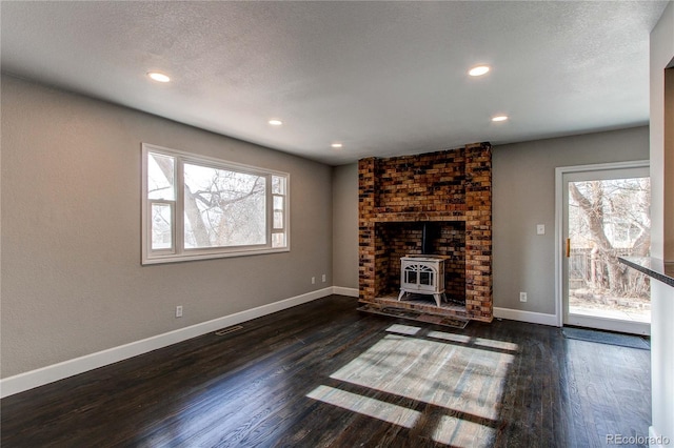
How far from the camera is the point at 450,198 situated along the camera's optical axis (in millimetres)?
4914

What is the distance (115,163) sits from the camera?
3.10m

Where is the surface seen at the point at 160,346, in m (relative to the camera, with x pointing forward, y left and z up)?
(3.44, 1.91, -1.33)

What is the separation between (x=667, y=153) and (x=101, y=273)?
4.30 meters

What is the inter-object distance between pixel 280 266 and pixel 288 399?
8.87 feet

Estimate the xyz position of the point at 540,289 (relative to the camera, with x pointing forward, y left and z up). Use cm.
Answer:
(430, -277, -89)

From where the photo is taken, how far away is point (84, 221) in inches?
114

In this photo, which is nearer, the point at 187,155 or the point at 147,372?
the point at 147,372

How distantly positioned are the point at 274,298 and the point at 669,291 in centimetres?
428

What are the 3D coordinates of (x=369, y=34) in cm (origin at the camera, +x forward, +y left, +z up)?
(191, -19, 114)

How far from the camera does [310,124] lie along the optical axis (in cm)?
366

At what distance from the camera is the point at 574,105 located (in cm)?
306

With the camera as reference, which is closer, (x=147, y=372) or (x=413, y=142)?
(x=147, y=372)

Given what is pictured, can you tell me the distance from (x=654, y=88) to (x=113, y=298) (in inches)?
176

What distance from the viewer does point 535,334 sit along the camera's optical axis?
3840 millimetres

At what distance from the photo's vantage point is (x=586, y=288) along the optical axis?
4.05 m

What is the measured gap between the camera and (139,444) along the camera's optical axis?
1927mm

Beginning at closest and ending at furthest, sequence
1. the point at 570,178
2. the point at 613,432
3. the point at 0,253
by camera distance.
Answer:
the point at 613,432 → the point at 0,253 → the point at 570,178

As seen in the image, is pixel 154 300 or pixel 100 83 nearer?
pixel 100 83

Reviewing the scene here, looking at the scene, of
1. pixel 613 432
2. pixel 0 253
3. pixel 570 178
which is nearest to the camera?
pixel 613 432

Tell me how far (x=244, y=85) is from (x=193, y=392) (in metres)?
2.54

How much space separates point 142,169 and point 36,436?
91.3 inches

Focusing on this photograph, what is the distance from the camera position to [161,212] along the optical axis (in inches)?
138
